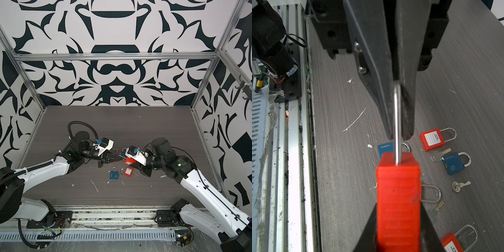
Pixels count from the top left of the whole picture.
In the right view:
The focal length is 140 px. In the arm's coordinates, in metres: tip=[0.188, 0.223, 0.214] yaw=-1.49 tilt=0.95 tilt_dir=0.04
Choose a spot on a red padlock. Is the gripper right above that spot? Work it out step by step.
Red padlock: pixel (397, 185)
Where the gripper would land: (396, 207)
Offset right in the picture ≈ -0.001 m
Offset up in the picture ≈ 0.009 m
Picture right, in the arm's axes = (cos(yaw), sin(yaw)) = (cos(-1.49), sin(-1.49)) = (0.081, -0.997)
Picture up, in the arm's axes = (-sin(yaw), cos(yaw)) = (0.997, 0.081)
Move = offset right × picture right + offset up × picture up = -0.001 × (0.081, -0.997) + 0.009 × (0.997, 0.081) = (0.009, 0.002) m
Goal = tip + move = (0.188, 0.223) + (0.009, 0.002) = (0.197, 0.225) m
Distance to move = √(0.009² + 0.002²) = 0.009 m
Lined up (within 0.02 m)? 0.009 < 0.02, so yes
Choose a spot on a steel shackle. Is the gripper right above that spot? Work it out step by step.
Steel shackle: pixel (397, 109)
Where the gripper would land: (396, 207)
Offset right in the picture ≈ -0.001 m
Offset up in the picture ≈ 0.045 m
Picture right, in the arm's axes = (cos(yaw), sin(yaw)) = (cos(-1.49), sin(-1.49)) = (0.081, -0.997)
Picture up, in the arm's axes = (-sin(yaw), cos(yaw)) = (0.997, 0.081)
Move = offset right × picture right + offset up × picture up = -0.001 × (0.081, -0.997) + 0.045 × (0.997, 0.081) = (0.045, 0.005) m
Goal = tip + move = (0.188, 0.223) + (0.045, 0.005) = (0.233, 0.228) m
Distance to move = √(0.045² + 0.005²) = 0.045 m
Lined up (within 0.02 m)? 0.045 ≥ 0.02, so no
